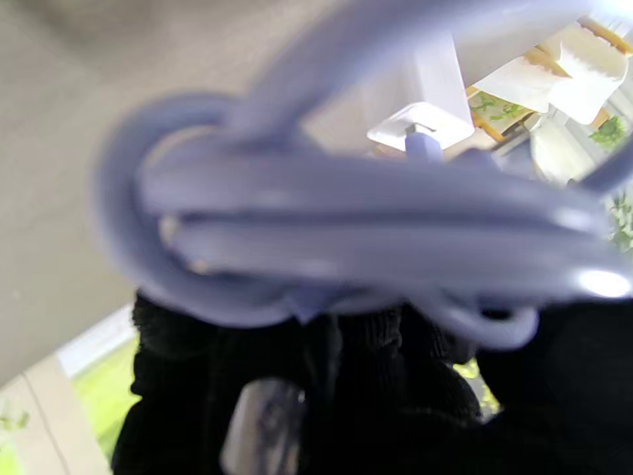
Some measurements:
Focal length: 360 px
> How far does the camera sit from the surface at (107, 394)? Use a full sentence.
From the viewpoint of this photo, the surface at (107, 394) is 42.7 centimetres away.
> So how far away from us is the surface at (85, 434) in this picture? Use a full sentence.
Looking through the camera, the surface at (85, 434) is about 41.5 centimetres away.
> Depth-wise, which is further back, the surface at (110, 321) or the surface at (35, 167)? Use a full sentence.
In terms of distance to the camera, between the surface at (110, 321) and the surface at (35, 167) the larger belongs to the surface at (110, 321).
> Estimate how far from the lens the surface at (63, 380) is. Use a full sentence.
Relative to the camera, the surface at (63, 380) sits at a depth of 42.9 centimetres.
